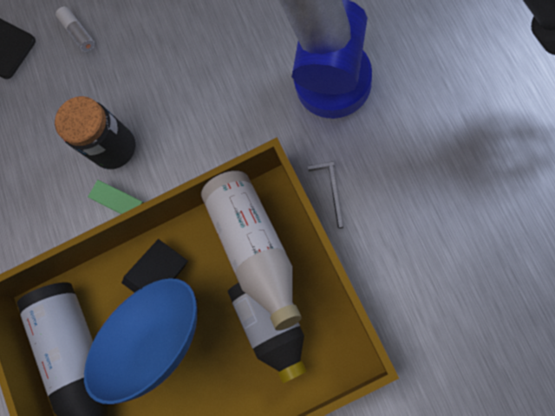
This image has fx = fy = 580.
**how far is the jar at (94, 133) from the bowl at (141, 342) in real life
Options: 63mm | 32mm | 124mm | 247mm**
247mm

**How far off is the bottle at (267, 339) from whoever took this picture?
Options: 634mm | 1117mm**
634mm

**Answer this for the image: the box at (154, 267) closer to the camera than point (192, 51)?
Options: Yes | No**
Yes

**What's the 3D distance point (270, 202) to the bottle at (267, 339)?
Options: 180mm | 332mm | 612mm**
180mm

